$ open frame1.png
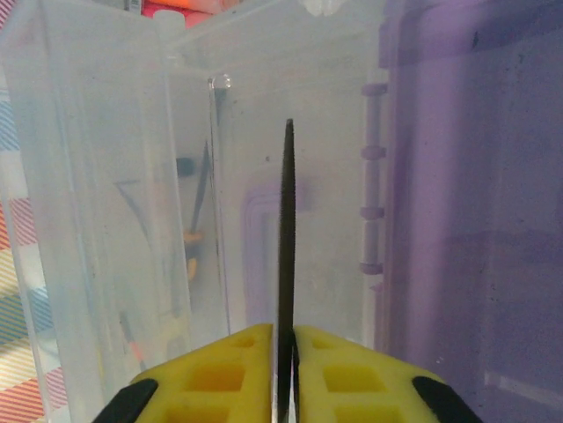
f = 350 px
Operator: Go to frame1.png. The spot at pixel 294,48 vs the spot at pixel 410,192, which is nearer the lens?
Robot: spot at pixel 410,192
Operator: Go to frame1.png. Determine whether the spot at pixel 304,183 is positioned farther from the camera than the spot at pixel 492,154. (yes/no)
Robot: Yes
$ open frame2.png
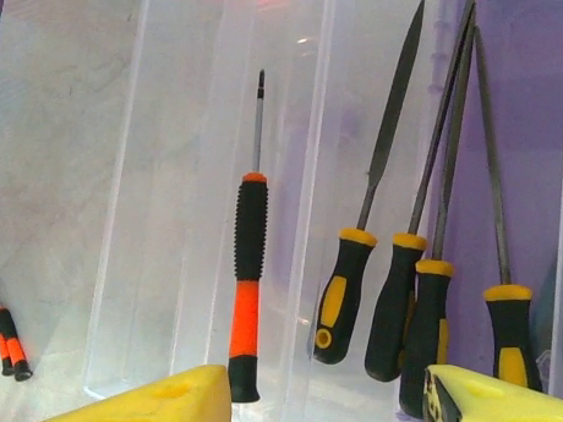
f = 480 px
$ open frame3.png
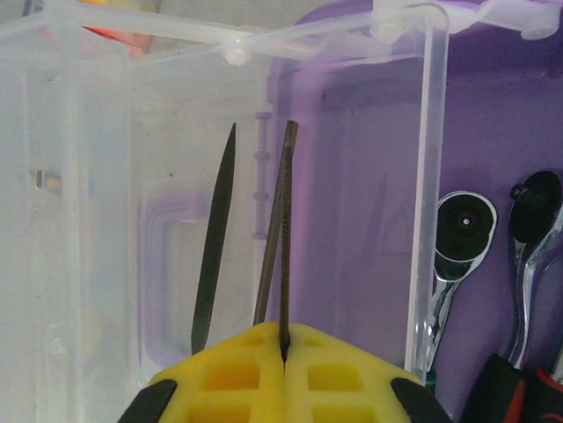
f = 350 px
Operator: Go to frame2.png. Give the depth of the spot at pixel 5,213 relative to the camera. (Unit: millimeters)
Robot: 604
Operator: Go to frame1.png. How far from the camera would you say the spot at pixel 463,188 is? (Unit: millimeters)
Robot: 135
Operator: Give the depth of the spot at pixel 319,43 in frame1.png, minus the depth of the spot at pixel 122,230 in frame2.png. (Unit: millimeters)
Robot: -82
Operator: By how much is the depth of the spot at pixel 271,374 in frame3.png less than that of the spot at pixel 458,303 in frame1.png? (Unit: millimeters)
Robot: 79
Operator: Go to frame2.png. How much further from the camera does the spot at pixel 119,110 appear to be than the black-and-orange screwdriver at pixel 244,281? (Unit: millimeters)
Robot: 286
